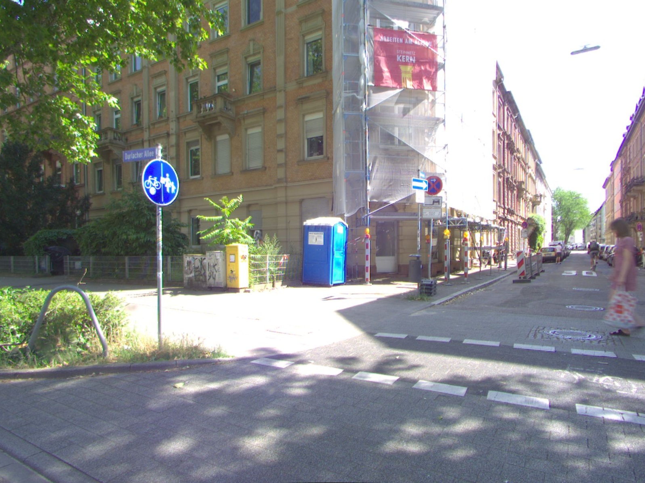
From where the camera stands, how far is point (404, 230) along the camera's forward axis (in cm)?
1720

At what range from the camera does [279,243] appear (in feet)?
60.9

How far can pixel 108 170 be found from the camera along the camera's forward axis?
2689 cm

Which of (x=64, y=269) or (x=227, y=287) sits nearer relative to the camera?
(x=227, y=287)

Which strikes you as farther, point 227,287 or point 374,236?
point 374,236

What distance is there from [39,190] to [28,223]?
6.41 ft

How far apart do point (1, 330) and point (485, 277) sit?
59.0 ft

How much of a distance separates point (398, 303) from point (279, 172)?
1045cm

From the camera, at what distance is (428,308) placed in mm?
9510

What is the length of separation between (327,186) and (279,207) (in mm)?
2708

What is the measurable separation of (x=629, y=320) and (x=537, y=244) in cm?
5726

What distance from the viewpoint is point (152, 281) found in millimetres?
14250

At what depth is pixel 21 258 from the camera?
929 inches

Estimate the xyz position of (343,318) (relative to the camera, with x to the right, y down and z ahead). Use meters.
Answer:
(0.43, 1.51, 8.06)

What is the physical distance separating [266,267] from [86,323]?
6.86 meters

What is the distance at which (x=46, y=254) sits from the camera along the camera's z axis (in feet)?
66.7

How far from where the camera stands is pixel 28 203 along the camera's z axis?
2196 cm

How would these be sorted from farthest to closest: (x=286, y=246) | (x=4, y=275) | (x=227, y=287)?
(x=4, y=275) → (x=286, y=246) → (x=227, y=287)

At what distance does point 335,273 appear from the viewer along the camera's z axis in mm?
13368

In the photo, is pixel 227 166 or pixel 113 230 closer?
pixel 113 230

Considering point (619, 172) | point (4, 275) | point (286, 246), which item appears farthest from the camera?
point (619, 172)

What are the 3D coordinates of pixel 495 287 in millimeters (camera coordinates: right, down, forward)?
(6914, 1785, 15638)

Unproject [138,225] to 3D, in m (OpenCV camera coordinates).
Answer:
(-6.96, -0.57, 15.12)
